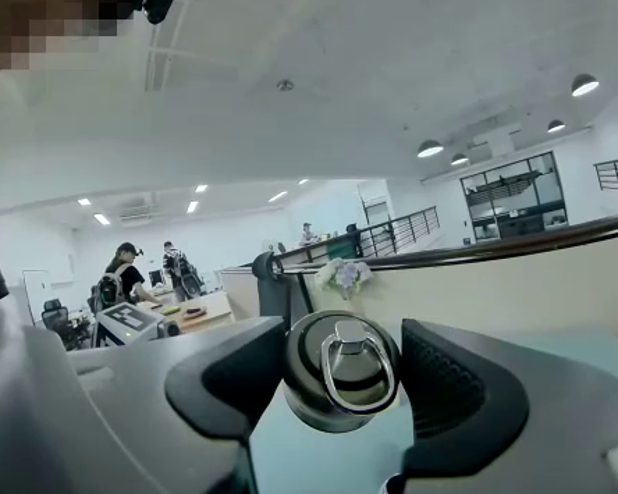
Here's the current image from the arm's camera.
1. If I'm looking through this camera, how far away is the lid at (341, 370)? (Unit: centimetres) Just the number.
9.2
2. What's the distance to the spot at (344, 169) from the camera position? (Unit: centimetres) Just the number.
384.4
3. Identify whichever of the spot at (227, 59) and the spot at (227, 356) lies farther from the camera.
spot at (227, 59)
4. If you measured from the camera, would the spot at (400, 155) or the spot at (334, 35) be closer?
spot at (334, 35)
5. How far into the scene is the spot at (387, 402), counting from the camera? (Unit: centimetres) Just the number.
8.1
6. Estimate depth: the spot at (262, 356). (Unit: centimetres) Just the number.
9.7
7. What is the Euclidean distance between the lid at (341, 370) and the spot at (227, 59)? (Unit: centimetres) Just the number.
312.5
